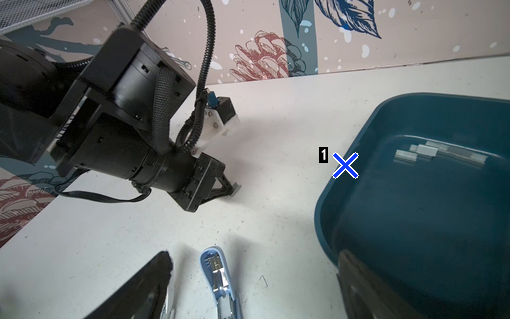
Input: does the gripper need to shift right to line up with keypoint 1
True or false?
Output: True
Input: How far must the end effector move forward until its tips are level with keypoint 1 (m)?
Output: 0.116
